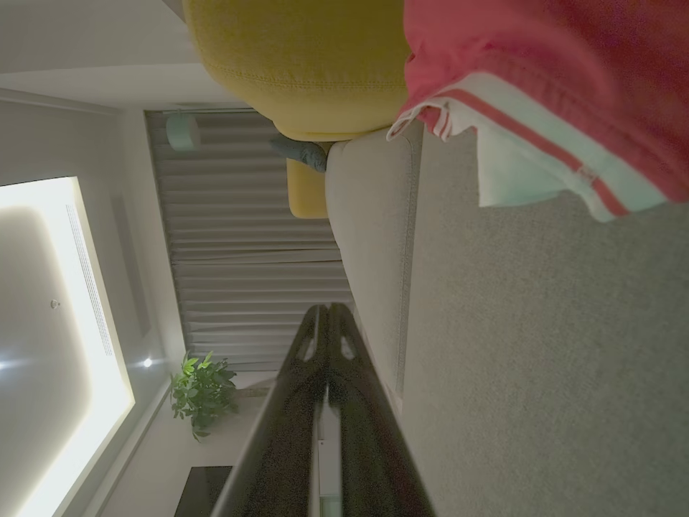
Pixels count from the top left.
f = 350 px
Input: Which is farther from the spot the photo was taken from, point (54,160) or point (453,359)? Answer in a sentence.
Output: When point (54,160) and point (453,359) are compared by camera distance, the farther is point (54,160).
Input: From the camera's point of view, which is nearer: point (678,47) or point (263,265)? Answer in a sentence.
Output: Out of point (678,47) and point (263,265), closest to the camera is point (678,47).
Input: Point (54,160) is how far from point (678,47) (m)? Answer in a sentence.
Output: A string stretched from point (678,47) to point (54,160) would measure 3.21 metres.
